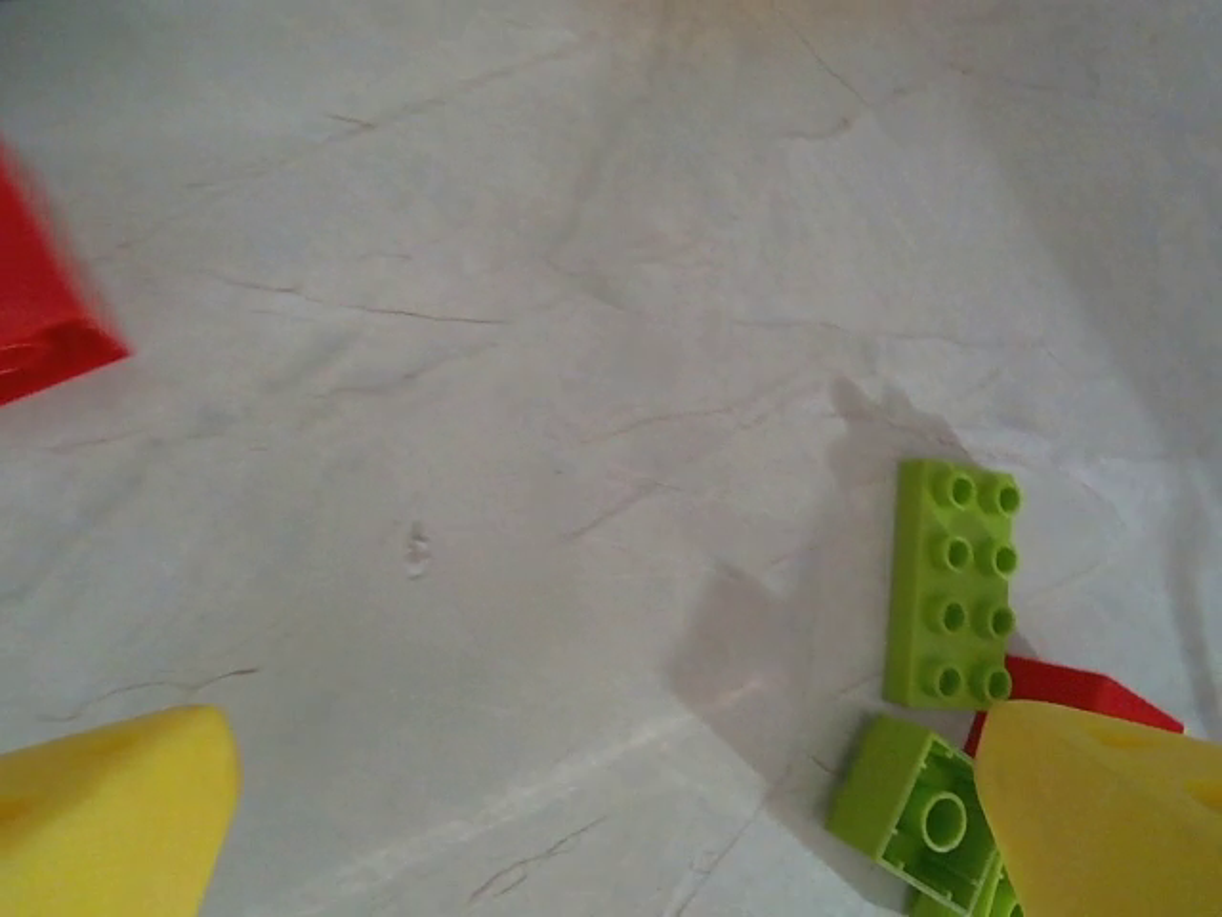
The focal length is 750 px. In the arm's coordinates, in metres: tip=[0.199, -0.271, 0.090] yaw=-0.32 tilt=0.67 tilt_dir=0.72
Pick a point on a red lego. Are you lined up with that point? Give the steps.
Red lego: at (1037, 679)
Where the gripper would land if it went straight down: (477, 663)
Gap right in the image ≈ 0.143 m
Gap up in the image ≈ -0.012 m
Image right, in the arm's axes = (cos(yaw), sin(yaw)) = (cos(-0.32), sin(-0.32)) = (0.949, -0.315)
Image up, in the arm's axes = (-sin(yaw), cos(yaw)) = (0.315, 0.949)
Move = gap right × image right + gap up × image up = 0.143 × (0.949, -0.315) + (-0.012) × (0.315, 0.949) = (0.132, -0.056) m
New position = tip + move = (0.199, -0.271) + (0.132, -0.056) = (0.331, -0.327) m
Length of the move = √(0.132² + (-0.056)²) = 0.143 m
Lined up (within 0.02 m)? 0.143 ≥ 0.02, so no
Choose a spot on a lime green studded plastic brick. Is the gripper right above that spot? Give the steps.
Lime green studded plastic brick: at (957, 558)
Where the gripper would land if it went straight down: (477, 663)
Gap right in the image ≈ 0.121 m
Gap up in the image ≈ 0.020 m
Image right, in the arm's axes = (cos(yaw), sin(yaw)) = (cos(-0.32), sin(-0.32)) = (0.949, -0.315)
Image up, in the arm's axes = (-sin(yaw), cos(yaw)) = (0.315, 0.949)
Move = gap right × image right + gap up × image up = 0.121 × (0.949, -0.315) + 0.020 × (0.315, 0.949) = (0.121, -0.019) m
New position = tip + move = (0.199, -0.271) + (0.121, -0.019) = (0.320, -0.290) m
Length of the move = √(0.121² + (-0.019)²) = 0.122 m
Lined up (within 0.02 m)? 0.122 ≥ 0.02, so no
